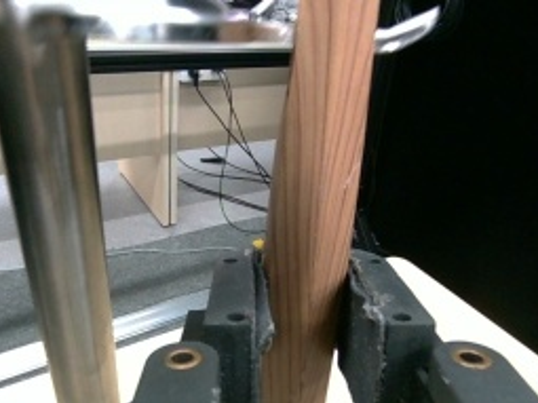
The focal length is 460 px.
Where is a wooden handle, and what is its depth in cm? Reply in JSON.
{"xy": [328, 91], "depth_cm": 7.6}
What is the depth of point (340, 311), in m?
0.098
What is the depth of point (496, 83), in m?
1.107
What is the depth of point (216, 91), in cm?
169.9
